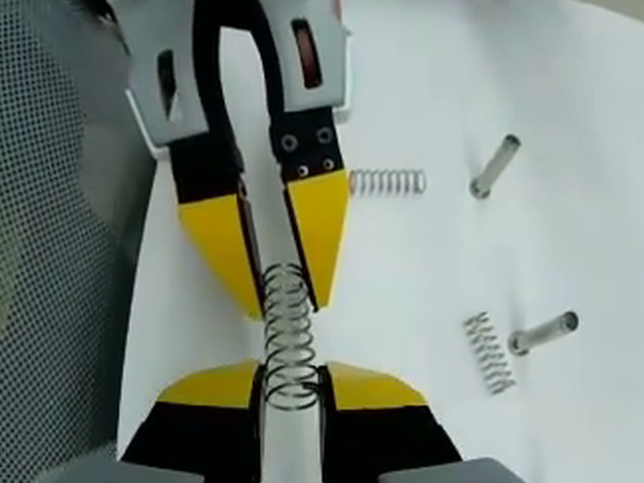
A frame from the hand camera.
Which is the far one, the small steel spring at pixel column 289, row 319 or the pin at pixel column 497, row 167?
Answer:
the pin
Note to self: check how much farther pixel column 46, row 104 is from the camera than pixel column 2, row 169. (in millimetres)
Answer:
approximately 27 millimetres
Which one is farther, camera-wise: pixel column 332, row 382 or pixel column 597, row 299?
Answer:
pixel column 597, row 299
distance the small steel spring at pixel column 289, row 319 and the pin at pixel column 497, row 167
(in millimetres)
Answer:
approximately 190 millimetres
Say which is nearer to the lens: pixel column 175, row 100 or pixel column 32, row 82.
Answer:
pixel column 175, row 100
Distance of pixel column 233, row 203 from the lens? (in millimetres)
Answer:
approximately 137 millimetres
